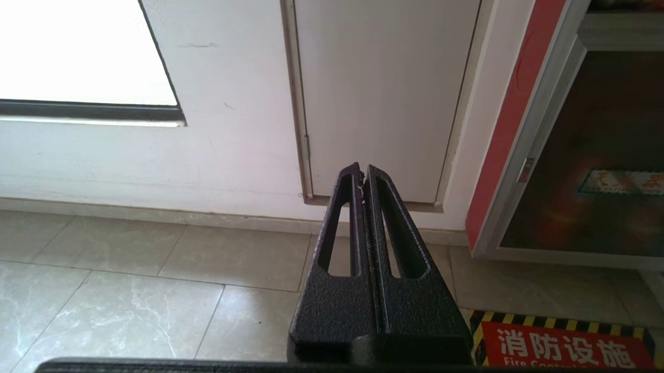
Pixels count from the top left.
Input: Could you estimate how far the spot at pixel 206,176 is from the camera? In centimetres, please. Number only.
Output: 140.7
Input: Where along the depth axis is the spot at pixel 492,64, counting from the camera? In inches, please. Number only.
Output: 37.8
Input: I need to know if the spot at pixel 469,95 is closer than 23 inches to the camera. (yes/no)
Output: no
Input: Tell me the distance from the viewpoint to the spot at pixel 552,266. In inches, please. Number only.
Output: 53.8
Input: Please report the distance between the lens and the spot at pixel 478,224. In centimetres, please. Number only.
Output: 118.9
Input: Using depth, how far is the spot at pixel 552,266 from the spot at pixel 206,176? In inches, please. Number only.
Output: 57.7
